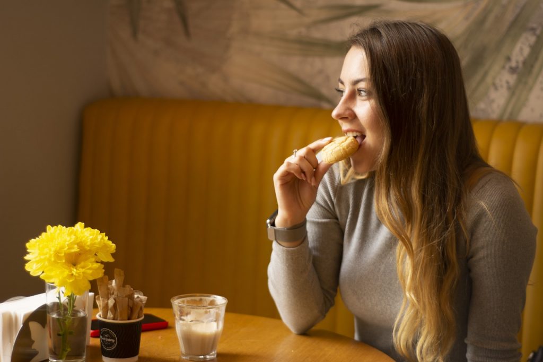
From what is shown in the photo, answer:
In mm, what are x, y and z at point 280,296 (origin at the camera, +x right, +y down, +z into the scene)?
(23, 288, 1601)

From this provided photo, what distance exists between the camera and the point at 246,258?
97.7 inches

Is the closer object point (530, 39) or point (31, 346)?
point (31, 346)

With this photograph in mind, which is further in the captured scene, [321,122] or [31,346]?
[321,122]

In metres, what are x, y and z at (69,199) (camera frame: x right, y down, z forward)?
(-0.91, 0.08, 2.88)

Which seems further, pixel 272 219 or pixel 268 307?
pixel 268 307

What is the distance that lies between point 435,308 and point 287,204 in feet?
1.37

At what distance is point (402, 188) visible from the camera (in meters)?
1.55

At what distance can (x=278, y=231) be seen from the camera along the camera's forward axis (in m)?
1.55

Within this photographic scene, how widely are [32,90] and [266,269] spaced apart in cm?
118

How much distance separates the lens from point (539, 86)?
221cm

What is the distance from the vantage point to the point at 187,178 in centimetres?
259

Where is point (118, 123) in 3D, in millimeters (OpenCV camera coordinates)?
(-647, -243, 2713)

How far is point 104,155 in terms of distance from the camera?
275 cm

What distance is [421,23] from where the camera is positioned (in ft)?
5.10

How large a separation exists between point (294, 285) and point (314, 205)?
0.24 m

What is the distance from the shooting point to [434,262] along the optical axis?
1487 millimetres

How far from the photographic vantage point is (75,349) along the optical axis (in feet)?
3.73

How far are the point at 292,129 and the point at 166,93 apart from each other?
2.52 feet

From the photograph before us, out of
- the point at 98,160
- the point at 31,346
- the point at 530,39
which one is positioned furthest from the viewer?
the point at 98,160

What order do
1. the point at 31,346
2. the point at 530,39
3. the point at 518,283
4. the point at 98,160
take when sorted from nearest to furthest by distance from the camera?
the point at 31,346
the point at 518,283
the point at 530,39
the point at 98,160

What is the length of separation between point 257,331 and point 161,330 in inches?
8.7

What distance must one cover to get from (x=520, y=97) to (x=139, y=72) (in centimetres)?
165
